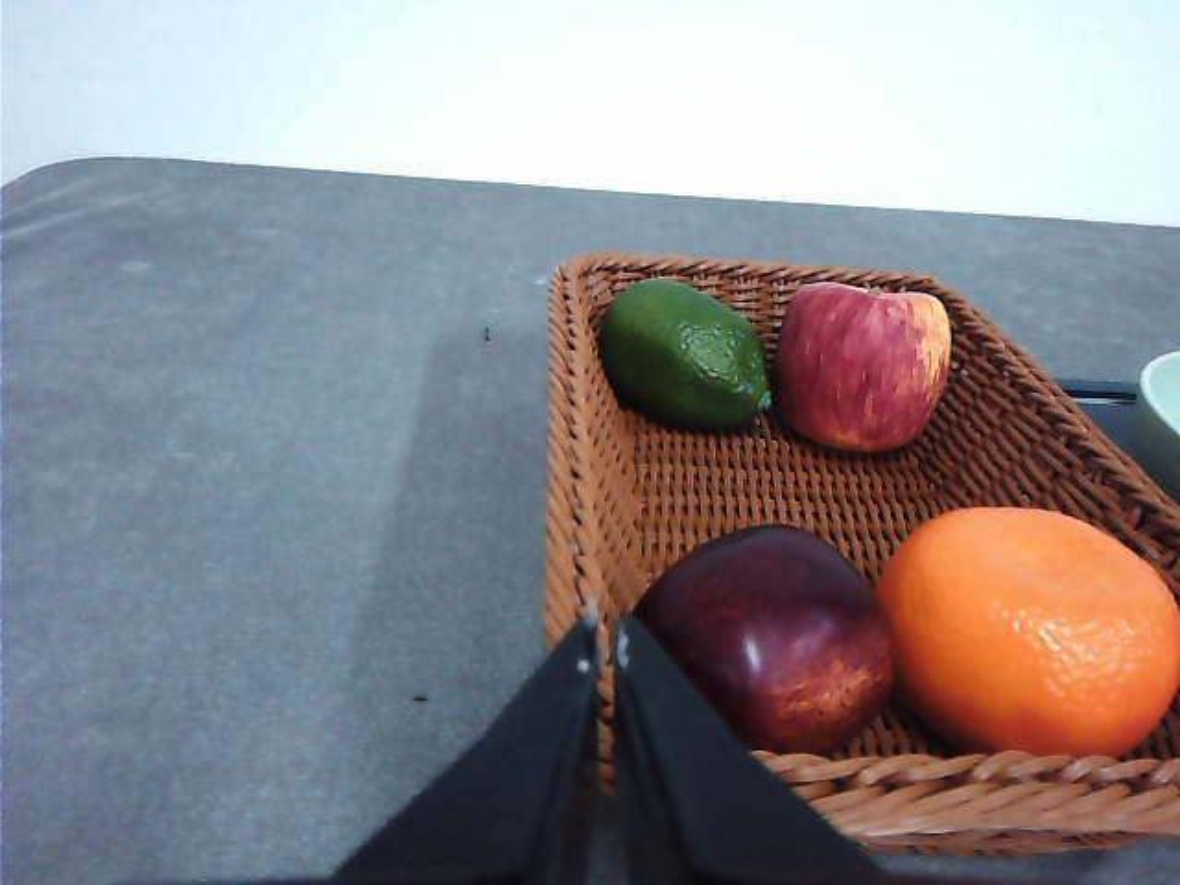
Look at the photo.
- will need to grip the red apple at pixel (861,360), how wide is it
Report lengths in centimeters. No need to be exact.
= 7
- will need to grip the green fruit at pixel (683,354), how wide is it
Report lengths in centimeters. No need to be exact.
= 6
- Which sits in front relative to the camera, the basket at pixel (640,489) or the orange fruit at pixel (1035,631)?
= orange fruit
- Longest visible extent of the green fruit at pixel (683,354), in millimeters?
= 81
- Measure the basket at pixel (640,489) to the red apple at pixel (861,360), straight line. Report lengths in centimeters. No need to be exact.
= 10
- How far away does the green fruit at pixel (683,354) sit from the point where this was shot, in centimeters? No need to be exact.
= 35
